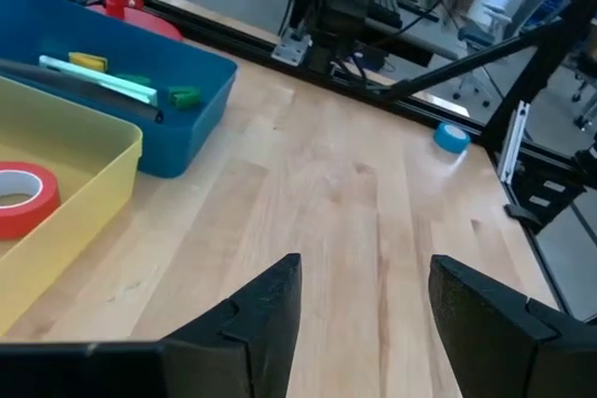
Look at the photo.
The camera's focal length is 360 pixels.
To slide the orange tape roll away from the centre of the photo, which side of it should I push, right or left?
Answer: right
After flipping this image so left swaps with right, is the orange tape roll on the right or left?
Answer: right
